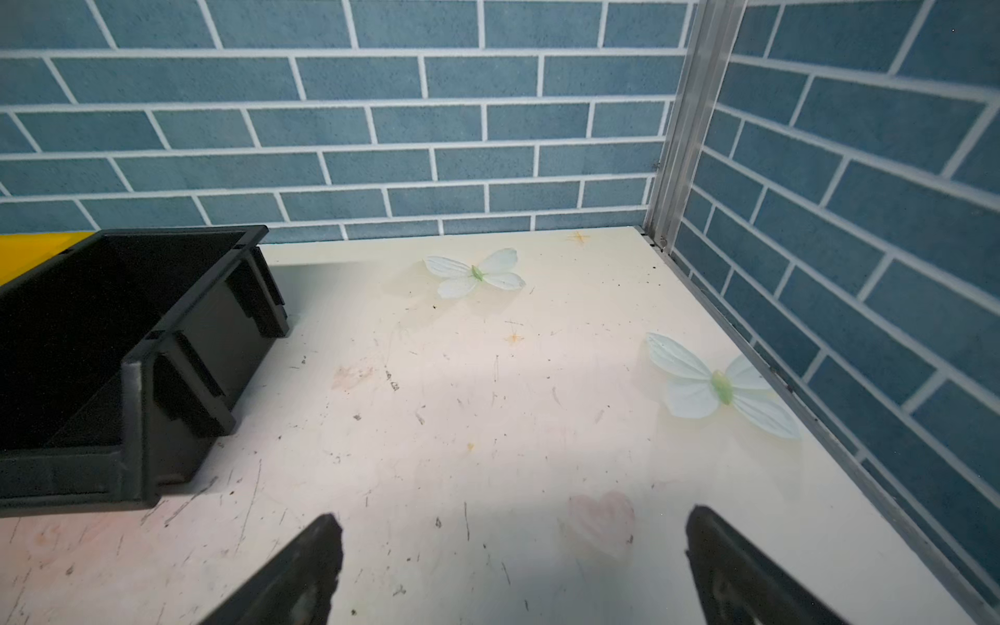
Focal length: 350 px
- viewer distance to the black bin near 126,396: 6.6 inches
- lateral correction for the black bin near 126,396: left by 7.2 inches
